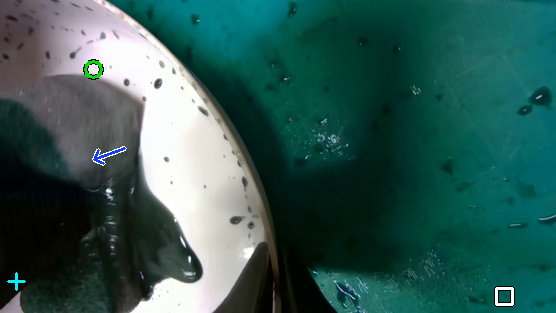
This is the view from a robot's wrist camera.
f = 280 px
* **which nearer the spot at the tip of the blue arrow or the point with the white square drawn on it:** point with the white square drawn on it
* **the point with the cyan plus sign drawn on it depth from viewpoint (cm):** 9.4
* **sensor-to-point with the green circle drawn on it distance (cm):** 9.7
